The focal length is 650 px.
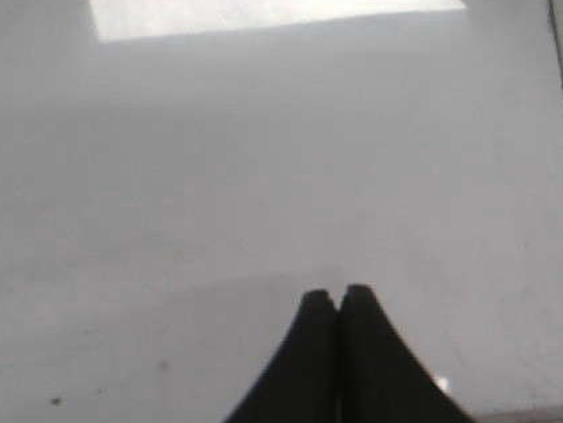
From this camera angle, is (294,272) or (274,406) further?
(294,272)

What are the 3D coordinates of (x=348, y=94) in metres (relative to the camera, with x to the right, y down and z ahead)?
(0.017, -0.029, 0.160)

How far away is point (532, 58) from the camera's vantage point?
0.16m

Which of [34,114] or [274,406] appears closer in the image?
[274,406]

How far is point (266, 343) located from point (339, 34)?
0.08 meters

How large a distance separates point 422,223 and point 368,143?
2.3 centimetres

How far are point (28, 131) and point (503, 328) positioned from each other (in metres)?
0.12

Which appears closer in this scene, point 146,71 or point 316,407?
point 316,407

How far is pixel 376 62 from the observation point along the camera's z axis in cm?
16.0

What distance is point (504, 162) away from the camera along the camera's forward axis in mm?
152

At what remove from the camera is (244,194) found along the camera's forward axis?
0.524 feet

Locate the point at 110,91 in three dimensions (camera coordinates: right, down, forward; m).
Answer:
(-0.041, -0.029, 0.162)

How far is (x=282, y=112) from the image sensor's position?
0.525 feet

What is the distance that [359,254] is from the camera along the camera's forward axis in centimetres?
15.4

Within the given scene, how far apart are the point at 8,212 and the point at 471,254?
0.356 ft

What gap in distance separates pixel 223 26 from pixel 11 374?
0.307ft

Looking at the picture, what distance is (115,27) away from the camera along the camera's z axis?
0.537 ft

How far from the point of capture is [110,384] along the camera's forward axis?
15.2cm

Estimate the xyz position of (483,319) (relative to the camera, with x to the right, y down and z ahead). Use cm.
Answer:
(4.6, 2.4, 14.7)

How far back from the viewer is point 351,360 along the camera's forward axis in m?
0.09
